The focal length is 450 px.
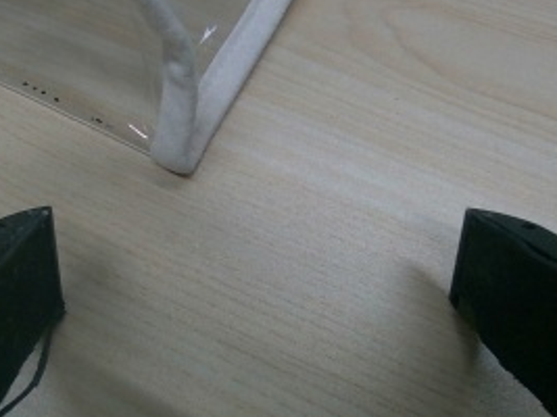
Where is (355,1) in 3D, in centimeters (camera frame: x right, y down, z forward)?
(2.5, -6.8, 15.1)

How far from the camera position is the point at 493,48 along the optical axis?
14.7 cm

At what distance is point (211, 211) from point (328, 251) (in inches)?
1.17

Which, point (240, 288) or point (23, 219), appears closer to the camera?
point (23, 219)

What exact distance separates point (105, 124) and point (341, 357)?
0.276 feet

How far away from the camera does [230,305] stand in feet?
0.33

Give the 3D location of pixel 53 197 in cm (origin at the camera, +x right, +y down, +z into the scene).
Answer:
(-5.7, -0.3, 10.8)

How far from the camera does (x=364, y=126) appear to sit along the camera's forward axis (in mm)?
128

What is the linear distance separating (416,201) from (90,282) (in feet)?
0.27

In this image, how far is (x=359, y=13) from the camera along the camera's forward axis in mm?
149

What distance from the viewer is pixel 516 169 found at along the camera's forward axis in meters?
0.13

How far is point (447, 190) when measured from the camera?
122 millimetres

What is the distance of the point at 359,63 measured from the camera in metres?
0.14

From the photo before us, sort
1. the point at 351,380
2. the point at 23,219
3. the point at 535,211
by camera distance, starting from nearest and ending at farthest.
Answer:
1. the point at 23,219
2. the point at 351,380
3. the point at 535,211

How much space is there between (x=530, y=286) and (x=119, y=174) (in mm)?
90

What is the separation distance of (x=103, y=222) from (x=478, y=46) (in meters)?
0.12

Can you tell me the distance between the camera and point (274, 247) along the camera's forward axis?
109mm

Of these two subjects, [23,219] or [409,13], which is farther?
[409,13]

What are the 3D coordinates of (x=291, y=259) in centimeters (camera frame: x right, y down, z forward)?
(0.3, 1.2, 10.8)

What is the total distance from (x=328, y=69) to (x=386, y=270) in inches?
2.44

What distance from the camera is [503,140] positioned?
0.13m

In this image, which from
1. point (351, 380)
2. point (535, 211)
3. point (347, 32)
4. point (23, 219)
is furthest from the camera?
point (347, 32)

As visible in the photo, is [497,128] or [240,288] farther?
[497,128]
